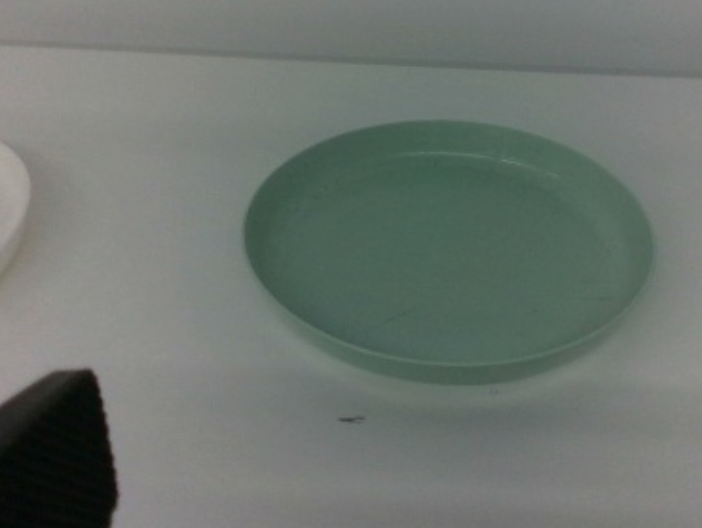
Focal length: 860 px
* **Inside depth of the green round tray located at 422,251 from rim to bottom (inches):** 0.6
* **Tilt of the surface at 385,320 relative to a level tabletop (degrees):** 3
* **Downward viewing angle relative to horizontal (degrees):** 38
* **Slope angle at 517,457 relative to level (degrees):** 0
